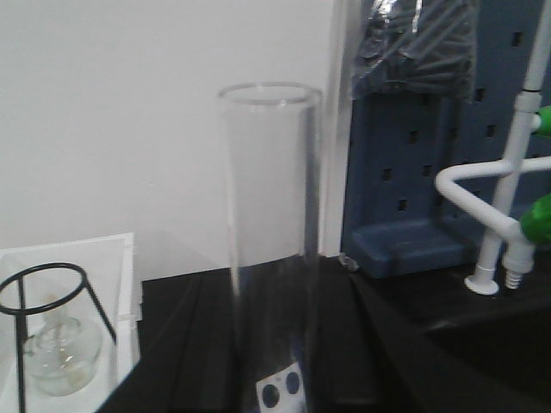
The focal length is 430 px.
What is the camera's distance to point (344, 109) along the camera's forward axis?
0.618m

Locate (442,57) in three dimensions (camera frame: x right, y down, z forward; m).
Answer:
(0.210, -0.171, 0.539)

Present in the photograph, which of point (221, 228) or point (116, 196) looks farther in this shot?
point (221, 228)

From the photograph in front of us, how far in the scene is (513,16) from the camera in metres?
0.615

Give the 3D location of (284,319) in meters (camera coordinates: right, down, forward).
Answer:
(0.002, 0.027, 0.091)

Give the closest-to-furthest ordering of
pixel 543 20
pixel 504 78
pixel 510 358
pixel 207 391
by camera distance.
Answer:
pixel 207 391 → pixel 543 20 → pixel 510 358 → pixel 504 78

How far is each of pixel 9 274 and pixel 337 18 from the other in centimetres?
51.8

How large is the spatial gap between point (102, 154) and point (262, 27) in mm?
267

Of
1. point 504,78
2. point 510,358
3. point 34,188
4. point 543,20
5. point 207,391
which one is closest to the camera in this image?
point 207,391

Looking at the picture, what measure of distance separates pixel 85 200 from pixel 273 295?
0.548 meters

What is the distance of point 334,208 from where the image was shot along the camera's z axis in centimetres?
68.0

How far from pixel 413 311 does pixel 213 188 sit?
1.068 ft

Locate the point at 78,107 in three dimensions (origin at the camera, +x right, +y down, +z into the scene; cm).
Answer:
(-24.3, -10.5, 53.2)

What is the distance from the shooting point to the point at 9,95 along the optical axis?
0.506 meters

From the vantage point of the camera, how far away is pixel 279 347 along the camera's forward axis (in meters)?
0.092

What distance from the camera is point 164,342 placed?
8.4 cm

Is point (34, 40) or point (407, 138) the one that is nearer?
point (34, 40)

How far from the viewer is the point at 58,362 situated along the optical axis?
421mm

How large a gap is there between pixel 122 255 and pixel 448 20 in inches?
19.85

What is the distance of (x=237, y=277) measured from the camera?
9.3cm

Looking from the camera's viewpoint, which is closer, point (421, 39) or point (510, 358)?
point (421, 39)

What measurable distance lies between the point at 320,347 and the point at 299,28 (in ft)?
1.794

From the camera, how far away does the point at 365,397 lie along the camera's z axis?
70 mm
